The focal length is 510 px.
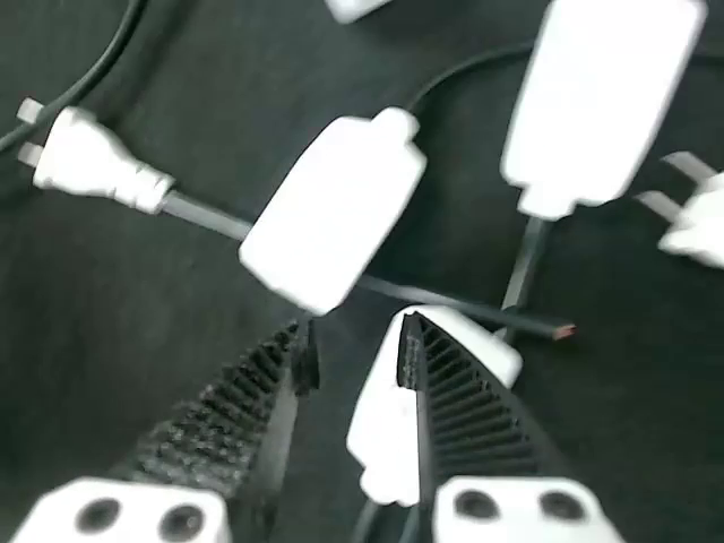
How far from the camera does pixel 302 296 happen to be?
0.454 feet

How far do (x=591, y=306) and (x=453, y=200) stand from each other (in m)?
0.05

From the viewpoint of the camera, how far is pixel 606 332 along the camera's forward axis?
148mm

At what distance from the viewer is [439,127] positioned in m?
0.15

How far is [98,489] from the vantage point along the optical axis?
0.252 feet

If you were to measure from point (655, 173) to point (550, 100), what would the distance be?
0.125 ft

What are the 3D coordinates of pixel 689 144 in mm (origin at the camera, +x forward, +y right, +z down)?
(139, 90, -32)

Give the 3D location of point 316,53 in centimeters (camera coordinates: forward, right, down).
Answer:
(15.5, -1.2, -6.3)

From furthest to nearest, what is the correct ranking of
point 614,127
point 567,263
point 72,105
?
1. point 72,105
2. point 567,263
3. point 614,127

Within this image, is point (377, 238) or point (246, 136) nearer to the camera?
point (377, 238)

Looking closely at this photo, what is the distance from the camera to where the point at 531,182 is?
0.14 meters

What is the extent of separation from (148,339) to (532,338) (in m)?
0.12

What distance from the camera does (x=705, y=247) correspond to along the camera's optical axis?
0.14 m

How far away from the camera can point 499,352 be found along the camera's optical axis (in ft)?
0.44

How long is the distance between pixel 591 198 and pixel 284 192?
0.08 meters

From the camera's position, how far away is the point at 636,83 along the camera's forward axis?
120mm

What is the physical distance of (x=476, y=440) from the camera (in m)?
0.09

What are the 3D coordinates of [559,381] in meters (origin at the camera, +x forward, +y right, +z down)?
(0.152, 0.060, 0.035)

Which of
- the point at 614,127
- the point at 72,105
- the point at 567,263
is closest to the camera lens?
the point at 614,127

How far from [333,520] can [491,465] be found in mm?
105

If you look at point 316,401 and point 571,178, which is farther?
point 316,401

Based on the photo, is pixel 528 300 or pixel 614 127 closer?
pixel 614 127

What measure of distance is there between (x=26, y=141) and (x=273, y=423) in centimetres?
14.4
